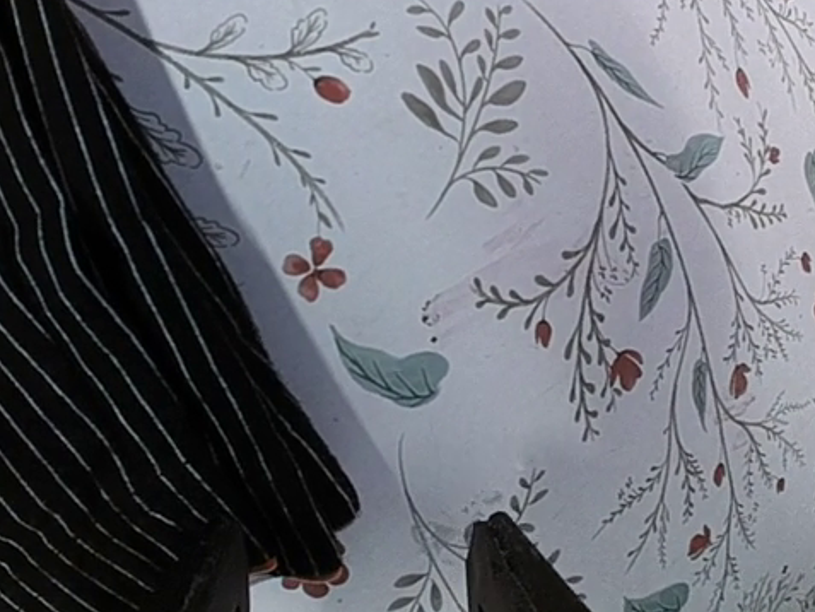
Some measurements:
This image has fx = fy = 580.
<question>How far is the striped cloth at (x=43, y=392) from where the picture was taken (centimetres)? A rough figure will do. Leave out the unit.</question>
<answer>10</answer>
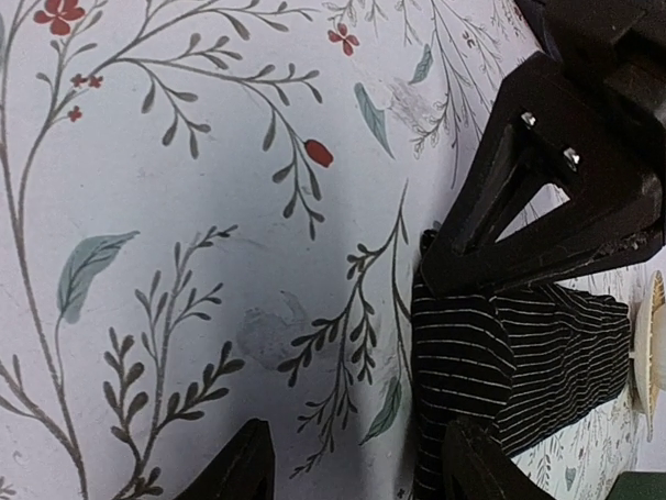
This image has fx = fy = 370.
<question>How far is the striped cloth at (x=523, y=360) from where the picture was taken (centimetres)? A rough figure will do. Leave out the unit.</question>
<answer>16</answer>
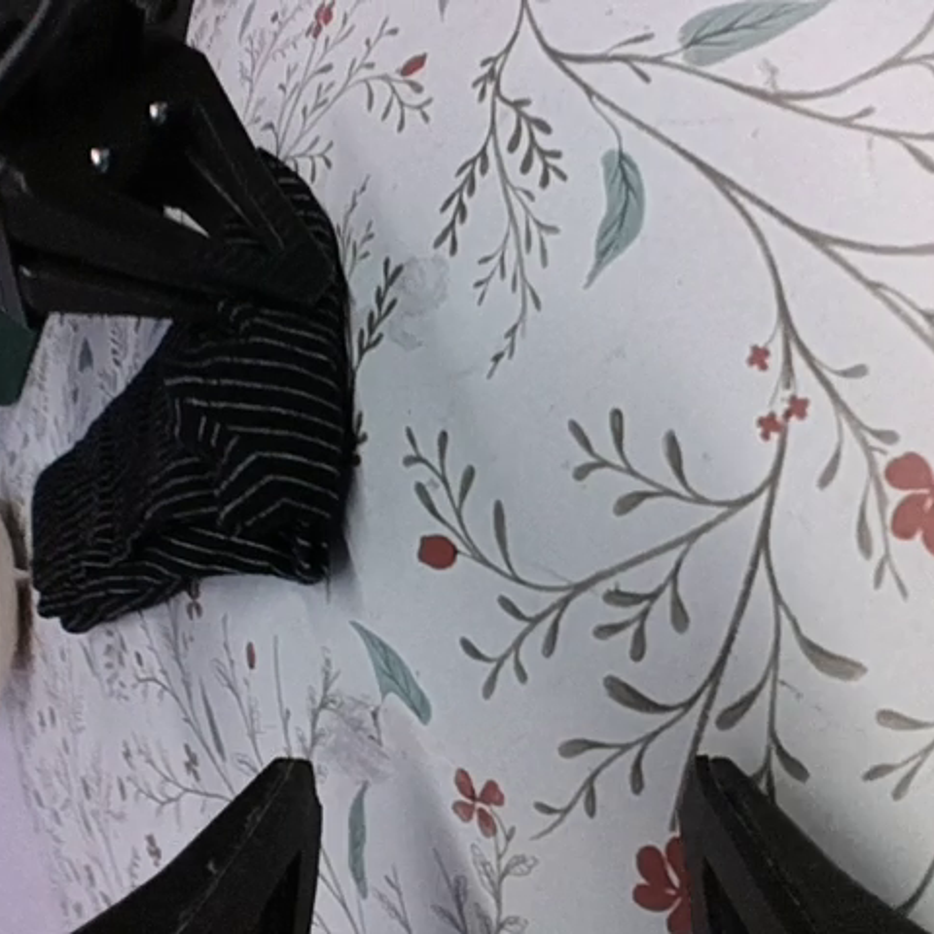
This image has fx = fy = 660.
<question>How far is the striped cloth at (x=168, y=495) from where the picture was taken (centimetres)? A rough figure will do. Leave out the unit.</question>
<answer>17</answer>
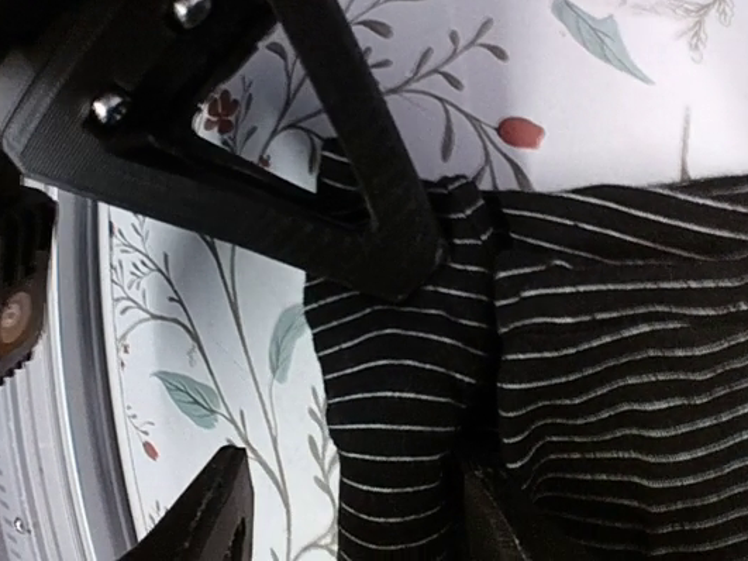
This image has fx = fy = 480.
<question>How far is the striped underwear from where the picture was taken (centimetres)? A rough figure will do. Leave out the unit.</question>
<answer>8</answer>
